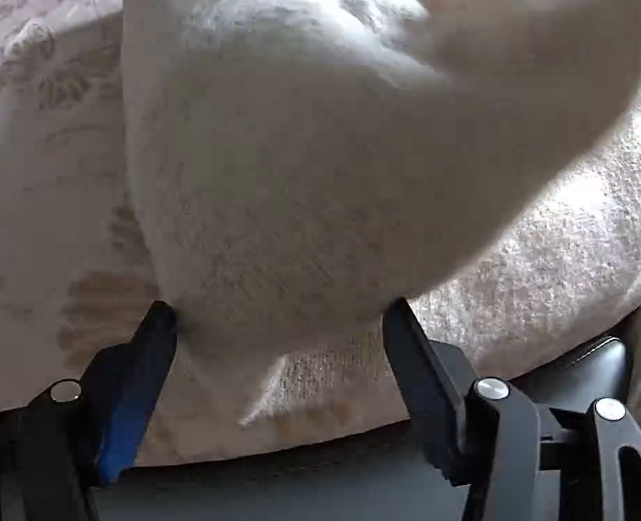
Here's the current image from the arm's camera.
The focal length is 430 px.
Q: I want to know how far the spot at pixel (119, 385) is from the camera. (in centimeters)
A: 7.7 centimeters.
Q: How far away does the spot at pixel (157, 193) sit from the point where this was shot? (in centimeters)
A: 12.4 centimeters.
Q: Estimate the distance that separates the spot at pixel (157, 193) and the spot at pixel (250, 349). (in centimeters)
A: 5.5 centimeters.
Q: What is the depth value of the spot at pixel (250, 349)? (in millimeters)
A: 122 millimeters.
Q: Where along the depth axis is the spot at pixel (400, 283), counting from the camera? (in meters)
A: 0.120 meters.
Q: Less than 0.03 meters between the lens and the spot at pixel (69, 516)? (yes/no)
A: No.
